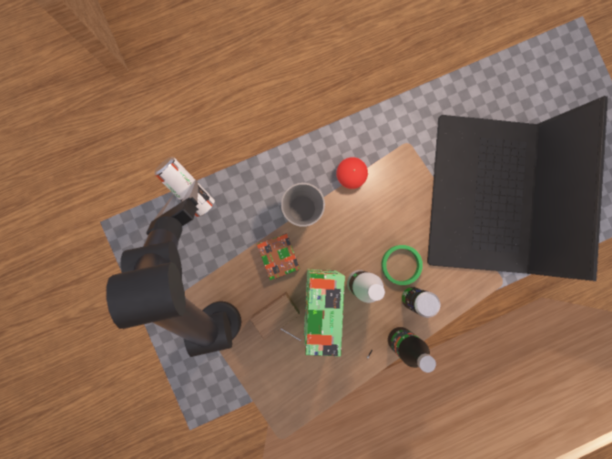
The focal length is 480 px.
- Given the laptop at x=520, y=193 and the bottle at x=411, y=349, return the one farther from the camera.
- The laptop is deeper.
- Please determine how far apart the can at x=182, y=184 and the bottle at x=411, y=349 are.
- Best guess: 57.1 centimetres.
- Camera distance of the spot at pixel x=582, y=110?
- Its depth is about 95.7 centimetres.
- Can you estimate how far the spot at pixel x=440, y=242 is from the laptop at x=520, y=193?
- Straight line: 22.4 centimetres.
- Between the spot at pixel x=555, y=284 and the can at x=182, y=184, which is nearer the lens?
- Going with the can at x=182, y=184.
- Find the distance between the spot at pixel x=440, y=242 and the camera.
- It's 109.8 centimetres away.
